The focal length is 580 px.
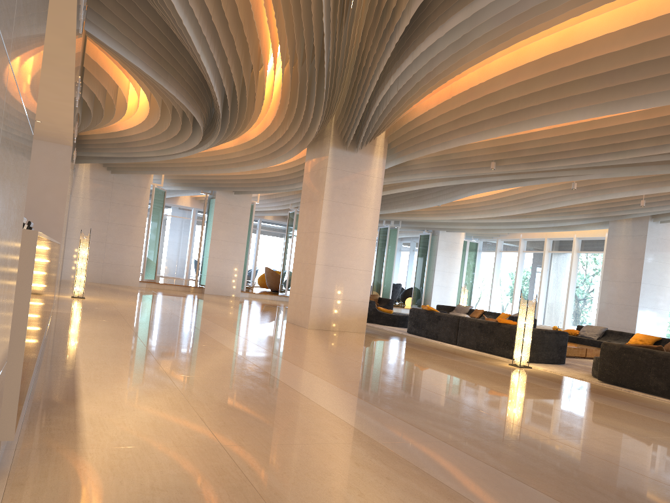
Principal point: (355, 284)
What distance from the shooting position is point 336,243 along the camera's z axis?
11301 millimetres

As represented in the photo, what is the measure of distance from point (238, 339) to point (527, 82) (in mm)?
5266

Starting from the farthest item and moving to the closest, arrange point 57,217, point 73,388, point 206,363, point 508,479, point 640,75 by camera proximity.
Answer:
point 57,217 → point 640,75 → point 206,363 → point 73,388 → point 508,479

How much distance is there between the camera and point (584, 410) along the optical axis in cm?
575

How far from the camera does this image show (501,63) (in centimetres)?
758

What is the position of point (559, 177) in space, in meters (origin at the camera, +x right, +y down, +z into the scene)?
(4.14, -2.17, 11.76)

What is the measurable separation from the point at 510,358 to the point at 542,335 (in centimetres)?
65

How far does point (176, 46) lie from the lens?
26.3 feet

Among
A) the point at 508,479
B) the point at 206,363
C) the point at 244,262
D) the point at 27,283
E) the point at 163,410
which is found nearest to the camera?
the point at 27,283

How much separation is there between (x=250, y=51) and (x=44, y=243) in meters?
5.35

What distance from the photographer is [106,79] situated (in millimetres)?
10151

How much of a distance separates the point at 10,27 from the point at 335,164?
10408 millimetres

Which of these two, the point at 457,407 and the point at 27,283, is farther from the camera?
the point at 457,407

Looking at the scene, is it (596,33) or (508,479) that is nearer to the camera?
(508,479)

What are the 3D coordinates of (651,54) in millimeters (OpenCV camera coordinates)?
(3190, -2478, 6249)

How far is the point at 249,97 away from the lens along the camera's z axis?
11.7 meters

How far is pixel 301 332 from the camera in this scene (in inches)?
405

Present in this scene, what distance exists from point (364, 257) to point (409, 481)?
28.6 ft

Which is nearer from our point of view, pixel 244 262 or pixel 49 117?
pixel 49 117

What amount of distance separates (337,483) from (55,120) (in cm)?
668

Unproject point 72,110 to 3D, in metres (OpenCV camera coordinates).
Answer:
(-3.31, -2.05, 6.80)

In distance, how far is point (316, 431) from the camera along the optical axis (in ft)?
12.4

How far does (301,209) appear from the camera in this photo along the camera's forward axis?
12157 mm
